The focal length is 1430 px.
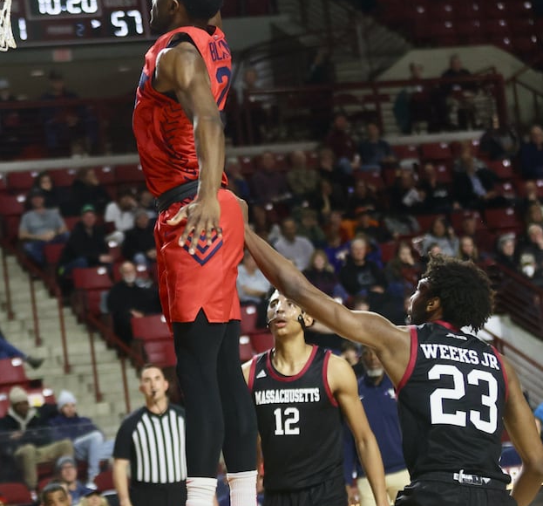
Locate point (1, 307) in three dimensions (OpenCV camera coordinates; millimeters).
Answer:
(-2842, 572, 15106)

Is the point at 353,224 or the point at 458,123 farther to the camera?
the point at 458,123

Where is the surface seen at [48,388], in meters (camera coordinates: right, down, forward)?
(-2.10, 1.28, 13.56)

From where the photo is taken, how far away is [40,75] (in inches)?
801

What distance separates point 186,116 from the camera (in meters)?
4.72

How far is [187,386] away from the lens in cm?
487

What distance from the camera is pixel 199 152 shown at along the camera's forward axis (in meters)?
4.53

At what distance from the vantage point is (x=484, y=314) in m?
5.53

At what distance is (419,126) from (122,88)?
176 inches

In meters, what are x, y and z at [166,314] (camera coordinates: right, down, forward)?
(-0.37, 0.22, 5.06)

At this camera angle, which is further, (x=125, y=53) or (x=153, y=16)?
(x=125, y=53)

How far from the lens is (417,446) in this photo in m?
5.47

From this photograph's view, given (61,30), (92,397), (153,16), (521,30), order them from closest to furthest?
(153,16) < (92,397) < (61,30) < (521,30)

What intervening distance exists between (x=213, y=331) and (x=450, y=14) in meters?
17.2

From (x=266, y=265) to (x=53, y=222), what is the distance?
414 inches

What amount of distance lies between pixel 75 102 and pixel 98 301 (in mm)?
3741

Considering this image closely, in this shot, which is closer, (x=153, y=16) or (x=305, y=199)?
(x=153, y=16)

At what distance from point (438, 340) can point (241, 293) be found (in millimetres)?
8930

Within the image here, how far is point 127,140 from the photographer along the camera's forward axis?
62.3 feet

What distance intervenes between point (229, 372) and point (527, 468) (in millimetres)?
1415

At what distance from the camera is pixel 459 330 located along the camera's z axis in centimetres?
554

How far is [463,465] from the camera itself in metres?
5.37

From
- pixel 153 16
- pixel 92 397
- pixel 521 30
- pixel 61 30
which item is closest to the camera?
pixel 153 16
